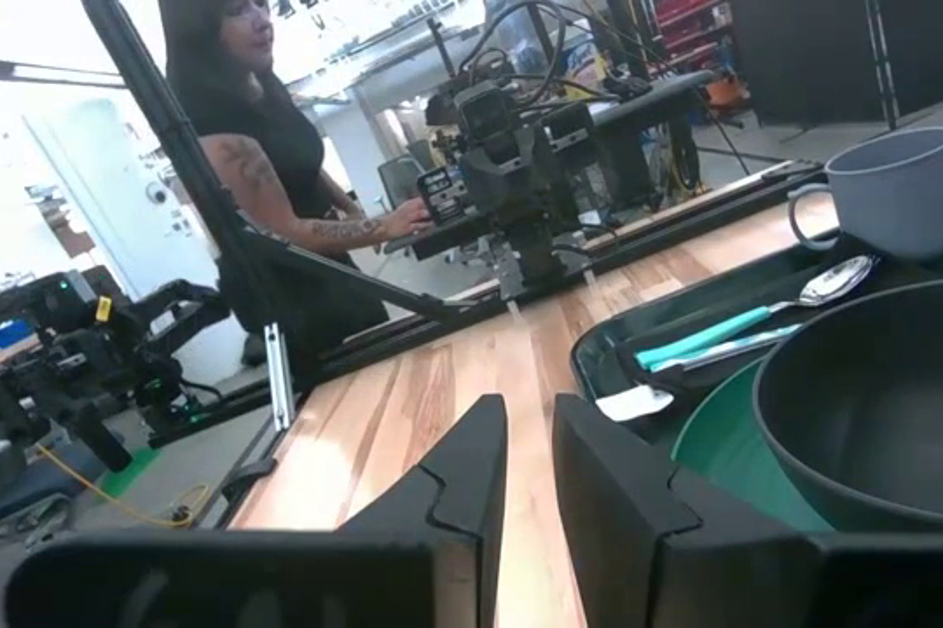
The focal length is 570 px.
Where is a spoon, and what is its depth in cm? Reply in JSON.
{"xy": [842, 278], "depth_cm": 44.3}
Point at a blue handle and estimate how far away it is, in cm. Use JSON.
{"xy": [734, 325], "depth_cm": 45.8}
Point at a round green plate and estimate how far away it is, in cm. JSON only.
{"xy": [722, 450], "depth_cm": 31.4}
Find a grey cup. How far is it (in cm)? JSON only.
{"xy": [896, 177], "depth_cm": 42.3}
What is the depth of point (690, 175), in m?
1.583
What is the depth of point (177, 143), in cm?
68.9
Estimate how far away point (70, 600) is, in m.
0.037
